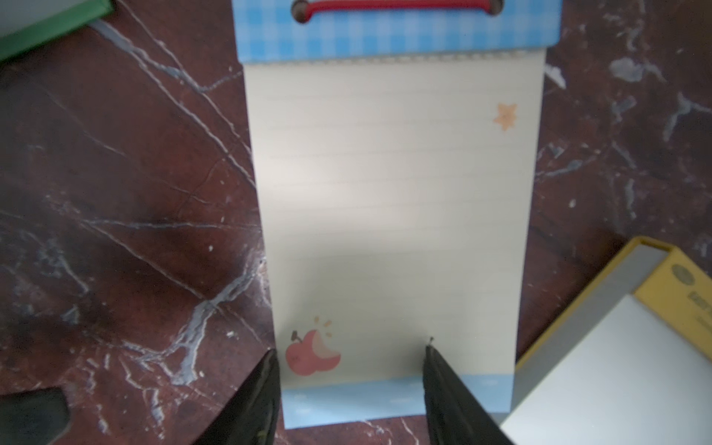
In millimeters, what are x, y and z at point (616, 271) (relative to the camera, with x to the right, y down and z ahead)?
(107, 20, 100)

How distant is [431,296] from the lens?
0.299 feet

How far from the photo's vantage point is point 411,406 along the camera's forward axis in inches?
3.99

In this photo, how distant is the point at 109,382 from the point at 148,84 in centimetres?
11.9

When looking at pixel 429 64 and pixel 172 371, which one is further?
pixel 172 371

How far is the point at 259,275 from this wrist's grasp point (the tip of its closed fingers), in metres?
0.048

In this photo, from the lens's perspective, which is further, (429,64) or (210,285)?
(210,285)

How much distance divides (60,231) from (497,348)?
17.5cm

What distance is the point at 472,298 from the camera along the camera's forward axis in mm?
92

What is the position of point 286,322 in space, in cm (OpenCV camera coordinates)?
(-2.4, 3.6, 9.2)

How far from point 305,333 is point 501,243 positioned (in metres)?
0.077

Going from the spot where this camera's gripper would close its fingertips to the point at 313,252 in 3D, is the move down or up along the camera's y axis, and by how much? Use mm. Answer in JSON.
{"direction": "up", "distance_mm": 40}

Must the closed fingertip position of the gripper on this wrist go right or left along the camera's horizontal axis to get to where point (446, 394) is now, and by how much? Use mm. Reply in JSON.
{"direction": "right", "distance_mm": 27}

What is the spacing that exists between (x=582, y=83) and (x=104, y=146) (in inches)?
7.02

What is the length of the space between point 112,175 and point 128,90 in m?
0.030

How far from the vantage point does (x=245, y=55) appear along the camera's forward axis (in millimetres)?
70

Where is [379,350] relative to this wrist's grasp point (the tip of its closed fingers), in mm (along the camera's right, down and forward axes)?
(11, -4, 0)

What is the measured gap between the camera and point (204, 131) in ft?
0.302

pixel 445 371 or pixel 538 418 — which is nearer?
pixel 445 371

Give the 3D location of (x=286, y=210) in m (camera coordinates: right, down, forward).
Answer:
(-0.021, -0.003, 0.084)

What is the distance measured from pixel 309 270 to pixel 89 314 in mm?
98

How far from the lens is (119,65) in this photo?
0.087 meters

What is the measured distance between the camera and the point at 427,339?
95mm

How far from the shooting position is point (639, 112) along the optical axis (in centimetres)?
9.5

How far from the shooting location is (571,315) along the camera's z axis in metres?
0.105
